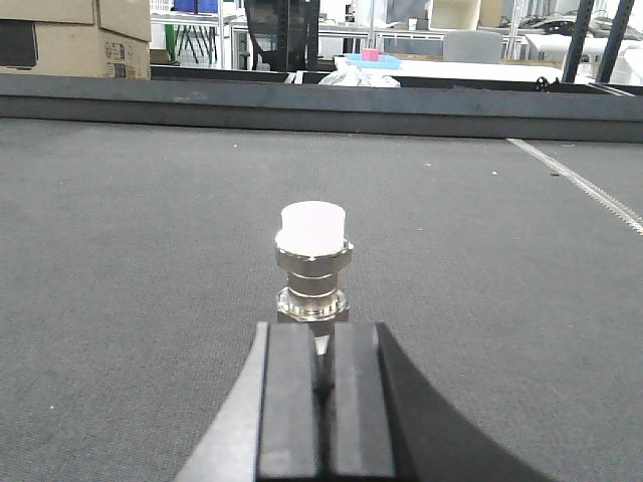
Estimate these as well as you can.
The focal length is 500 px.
How far does pixel (587, 403) lie from the point of view of this shot, in millimeters? A rough figure will do. Say it as you would aloud.
Two hundred ninety-seven millimetres
Check whether the distance from the camera to pixel (549, 315) is below 700 millimetres. True or false?
True
In terms of distance to the camera, which is greater: pixel (558, 359) or pixel (575, 149)?
Pixel (575, 149)
which of pixel (131, 453) and pixel (331, 423) does the camera see from farther away
Pixel (131, 453)
Could you estimate how far pixel (166, 149) is from the camera, in millimeters? A rough figure will do. Say it as you would aloud.
Seven hundred fifty-one millimetres
Taking depth into account, what's the distance between pixel (575, 149) and pixel (166, 149), in millimeters? A rough figure will do. Say it as you would aloud.
Six hundred fifty-eight millimetres
What's the straight distance from pixel (549, 315) over to pixel (587, 403), in millimeters? A rough figure will do. Say it as you would aloud.
Ninety-two millimetres
